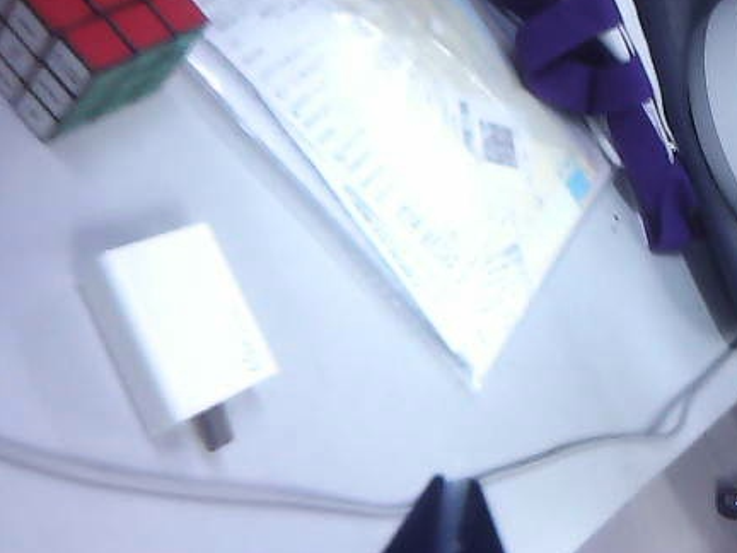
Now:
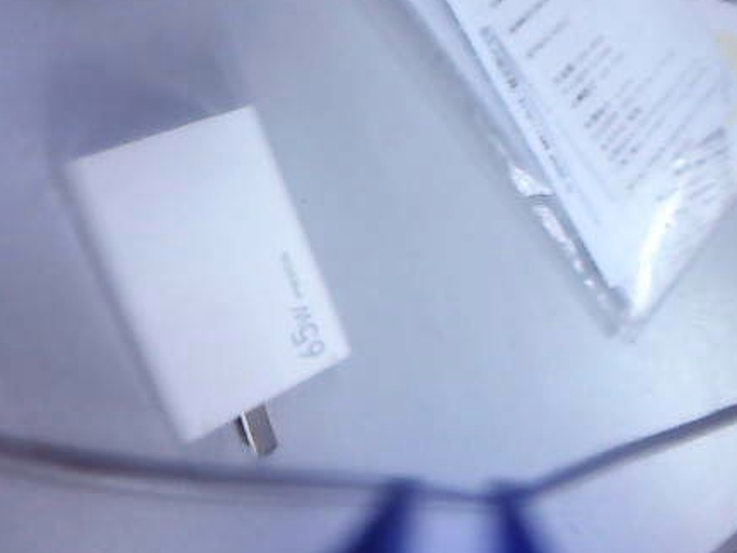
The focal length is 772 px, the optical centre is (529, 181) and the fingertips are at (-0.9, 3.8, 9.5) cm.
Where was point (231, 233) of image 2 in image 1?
[200, 295]
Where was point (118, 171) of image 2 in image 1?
[131, 256]
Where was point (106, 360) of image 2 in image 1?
[109, 400]
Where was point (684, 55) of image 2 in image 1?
[481, 199]
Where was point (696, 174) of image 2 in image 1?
[503, 274]
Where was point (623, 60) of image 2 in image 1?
[440, 202]
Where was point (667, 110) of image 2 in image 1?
[475, 232]
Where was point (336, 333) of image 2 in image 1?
[269, 358]
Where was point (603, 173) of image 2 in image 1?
[436, 273]
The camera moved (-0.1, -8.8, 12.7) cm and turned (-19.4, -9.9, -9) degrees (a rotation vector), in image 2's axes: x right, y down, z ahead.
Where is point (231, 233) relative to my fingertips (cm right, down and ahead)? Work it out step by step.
In image 1: (200, 295)
Lens distortion: small
Without the rotation = (200, 295) rotated by (19.4, 9.9, 9) degrees = (352, -9)
Shift in y = -9 − 233 = -242 px
Pixels from centre = -9 − 181 = -190 px
Depth = (focal length × move down − pixels from centre × move ahead) ÷ shift = (772 × (-8.8) − (-190) × 12.7) ÷ (-242) = (-6793.6 − (-2413)) ÷ (-242) = -4380.6 ÷ (-242) = 18.1 cm
Right of the camera = (x − centre x) × depth ÷ focal length = (231 − 529) × 18.1 ÷ 772 = -7.0 cm
Down from the camera = (y − centre y) × depth ÷ focal length = (233 − 181) × 18.1 ÷ 772 = 1.2 cm
Offset = (right, down, depth) − fingertips = (-7.0, 1.2, 18.1) − (-0.9, 3.8, 9.5) = (-6.1, -2.6, 8.6) cm
Between the fingers? no
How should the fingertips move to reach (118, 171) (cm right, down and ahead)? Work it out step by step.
In image 1: (131, 256)
Lens distortion: small
Without the rotation = (131, 256) rotated by (19.4, 9.9, 9) degrees = (291, -57)
Shift in y = -57 − 171 = -228 px
Pixels from centre = -57 − 181 = -238 px
Depth = (focal length × move down − pixels from centre × move ahead) ÷ shift = (772 × (-8.8) − (-238) × 12.7) ÷ (-228) = (-6793.6 − (-3022.6)) ÷ (-228) = -3771 ÷ (-228) = 16.5 cm
Right of the camera = (x − centre x) × depth ÷ focal length = (118 − 529) × 16.5 ÷ 772 = -8.8 cm
Down from the camera = (y − centre y) × depth ÷ focal length = (171 − 181) × 16.5 ÷ 772 = -0.2 cm
Offset = (right, down, depth) − fingertips = (-8.8, -0.2, 16.5) − (-0.9, 3.8, 9.5) = (-7.9, -4.0, 7.0) cm
Between the fingers? no
